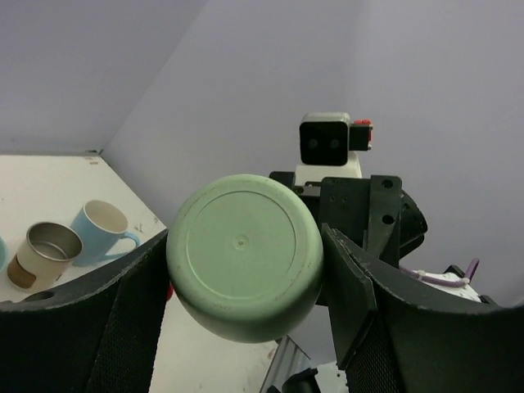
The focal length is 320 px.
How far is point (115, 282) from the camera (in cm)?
9.3
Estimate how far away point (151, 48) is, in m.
0.788
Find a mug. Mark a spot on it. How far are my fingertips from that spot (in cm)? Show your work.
Where the fingertips would meet: at (249, 251), depth ≈ 14.8 cm
Mug: at (50, 247), depth ≈ 50.5 cm
Ahead = object depth - fingertip depth = 50.5 - 14.8 = 35.7 cm
Right of the fingertips ≈ -33.9 cm
Down from the fingertips ≈ 5.4 cm
Distance = sqrt(ahead^2 + right^2 + down^2) = sqrt(35.7^2 + (-33.9)^2 + 5.4^2) = 49.5 cm
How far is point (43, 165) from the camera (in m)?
0.696
